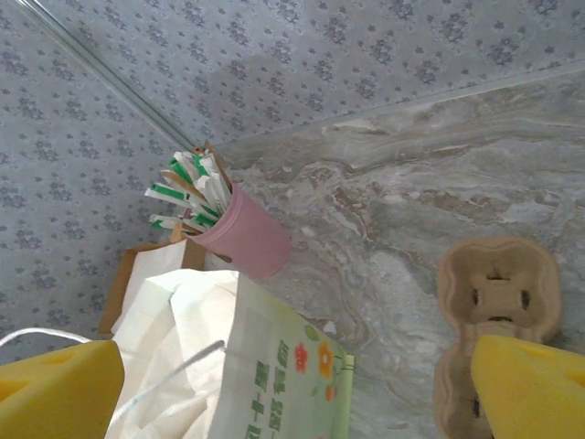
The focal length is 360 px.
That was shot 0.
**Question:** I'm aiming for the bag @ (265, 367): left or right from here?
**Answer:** left

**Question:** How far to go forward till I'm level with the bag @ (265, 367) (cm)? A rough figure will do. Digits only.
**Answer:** 13

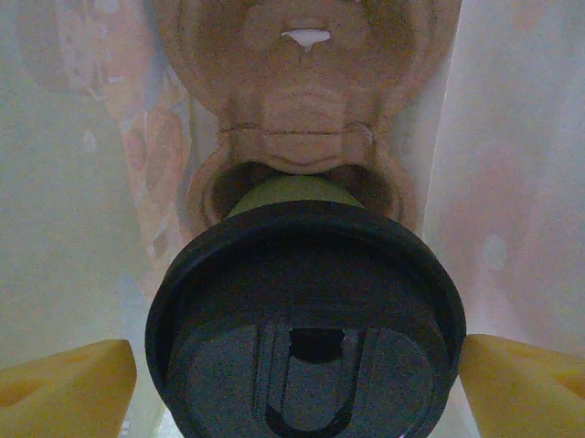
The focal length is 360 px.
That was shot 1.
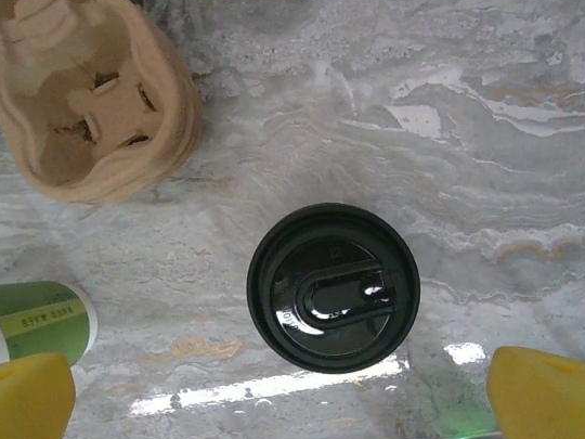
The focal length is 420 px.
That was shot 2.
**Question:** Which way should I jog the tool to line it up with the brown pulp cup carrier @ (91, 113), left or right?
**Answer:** left

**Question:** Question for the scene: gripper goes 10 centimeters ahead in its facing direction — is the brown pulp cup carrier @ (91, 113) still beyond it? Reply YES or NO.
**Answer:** YES.

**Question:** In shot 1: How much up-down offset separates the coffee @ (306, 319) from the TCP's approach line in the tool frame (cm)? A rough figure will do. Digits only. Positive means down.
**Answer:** -2

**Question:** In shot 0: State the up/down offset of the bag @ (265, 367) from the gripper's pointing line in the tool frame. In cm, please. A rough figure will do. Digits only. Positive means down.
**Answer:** 15

